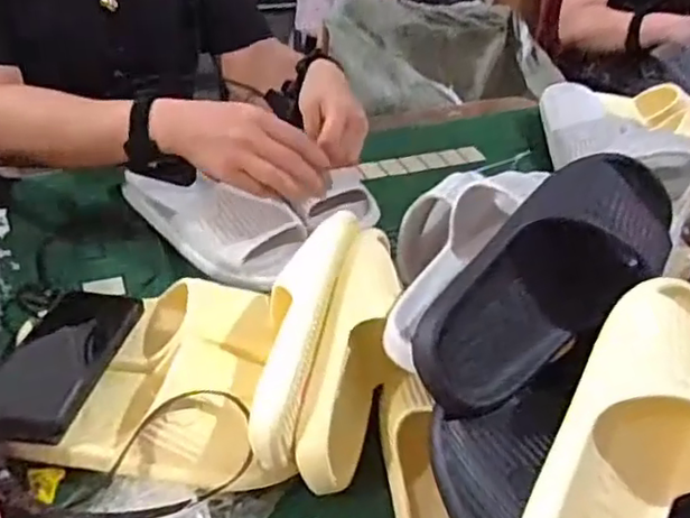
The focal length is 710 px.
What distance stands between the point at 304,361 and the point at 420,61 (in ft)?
3.67

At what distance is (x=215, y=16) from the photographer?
983 millimetres

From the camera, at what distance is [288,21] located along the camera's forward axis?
7.718 feet

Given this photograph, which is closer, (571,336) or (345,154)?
(571,336)

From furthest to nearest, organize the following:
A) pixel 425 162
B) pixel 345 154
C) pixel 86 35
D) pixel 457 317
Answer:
pixel 425 162 → pixel 86 35 → pixel 345 154 → pixel 457 317

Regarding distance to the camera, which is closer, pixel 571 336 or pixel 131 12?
pixel 571 336

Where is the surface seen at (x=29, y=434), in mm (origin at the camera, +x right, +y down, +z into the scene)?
(-228, 127, 520)

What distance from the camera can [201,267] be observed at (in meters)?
0.74

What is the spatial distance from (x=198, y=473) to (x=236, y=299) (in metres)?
0.16

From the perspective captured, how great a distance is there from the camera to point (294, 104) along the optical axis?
798 millimetres

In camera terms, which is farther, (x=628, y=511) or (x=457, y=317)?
(x=457, y=317)

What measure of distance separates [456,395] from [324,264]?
16.7 centimetres

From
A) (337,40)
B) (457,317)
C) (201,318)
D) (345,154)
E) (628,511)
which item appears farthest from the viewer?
(337,40)

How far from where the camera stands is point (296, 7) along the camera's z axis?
2.33 m

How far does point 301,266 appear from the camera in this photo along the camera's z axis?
58.2cm

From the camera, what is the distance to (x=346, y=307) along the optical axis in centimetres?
56.9

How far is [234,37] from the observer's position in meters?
1.00

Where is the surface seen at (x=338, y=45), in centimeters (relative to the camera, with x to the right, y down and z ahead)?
(-1.2, -43.3, 143.9)

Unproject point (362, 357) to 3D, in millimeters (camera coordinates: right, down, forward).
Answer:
(15, 82, 595)

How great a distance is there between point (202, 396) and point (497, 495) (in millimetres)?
226

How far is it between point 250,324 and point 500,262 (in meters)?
0.22

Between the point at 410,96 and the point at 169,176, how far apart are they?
0.55m

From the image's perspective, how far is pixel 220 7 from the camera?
3.234ft
